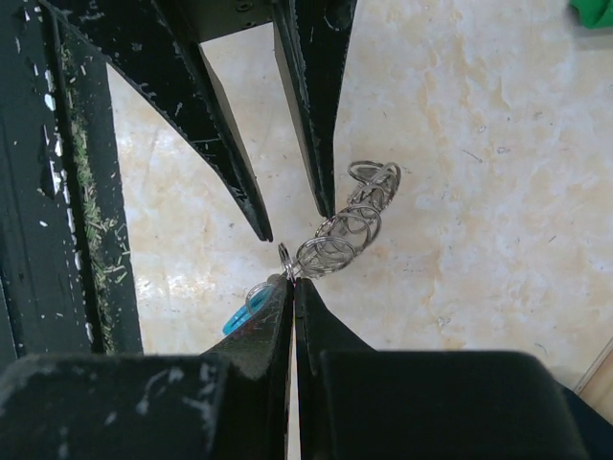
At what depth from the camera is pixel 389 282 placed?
12.75 inches

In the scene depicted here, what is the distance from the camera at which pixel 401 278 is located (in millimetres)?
323

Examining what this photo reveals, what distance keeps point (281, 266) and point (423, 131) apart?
0.525 feet

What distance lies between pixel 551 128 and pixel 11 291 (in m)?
0.465

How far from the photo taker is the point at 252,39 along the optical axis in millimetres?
282

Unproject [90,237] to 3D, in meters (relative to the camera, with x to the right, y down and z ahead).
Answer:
(-0.185, 0.003, 0.319)

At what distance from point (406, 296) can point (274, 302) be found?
23.9 cm

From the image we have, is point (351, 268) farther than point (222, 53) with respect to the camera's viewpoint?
Yes

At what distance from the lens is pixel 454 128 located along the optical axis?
30.0 cm

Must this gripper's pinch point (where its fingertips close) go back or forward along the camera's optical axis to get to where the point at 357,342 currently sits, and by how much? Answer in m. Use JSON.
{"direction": "back", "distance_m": 0.065}

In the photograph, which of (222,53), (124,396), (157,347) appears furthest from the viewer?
(157,347)

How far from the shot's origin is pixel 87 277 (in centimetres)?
31.9

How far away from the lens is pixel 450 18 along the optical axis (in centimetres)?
28.4

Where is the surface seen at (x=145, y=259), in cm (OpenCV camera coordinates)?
(-13.4, 2.2, 31.0)

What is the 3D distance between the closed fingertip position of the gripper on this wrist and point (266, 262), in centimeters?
16.9

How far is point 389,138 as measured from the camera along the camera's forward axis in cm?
30.0

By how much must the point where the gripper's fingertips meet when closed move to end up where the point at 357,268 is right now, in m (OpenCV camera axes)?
(0.047, 0.010, 0.171)

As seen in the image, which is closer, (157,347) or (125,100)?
(125,100)

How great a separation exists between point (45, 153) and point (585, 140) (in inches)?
17.12

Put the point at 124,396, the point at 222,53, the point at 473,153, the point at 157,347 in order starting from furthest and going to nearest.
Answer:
the point at 157,347, the point at 473,153, the point at 222,53, the point at 124,396

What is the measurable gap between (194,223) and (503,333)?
0.947ft

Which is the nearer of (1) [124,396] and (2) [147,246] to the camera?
(1) [124,396]

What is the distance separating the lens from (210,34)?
140mm

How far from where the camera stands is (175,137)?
0.293 metres

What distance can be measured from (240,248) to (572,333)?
1.019ft

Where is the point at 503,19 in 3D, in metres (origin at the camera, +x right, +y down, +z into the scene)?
(0.151, -0.164, 0.285)

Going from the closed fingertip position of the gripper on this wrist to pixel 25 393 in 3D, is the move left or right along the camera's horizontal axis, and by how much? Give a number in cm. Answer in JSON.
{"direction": "left", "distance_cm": 2.0}
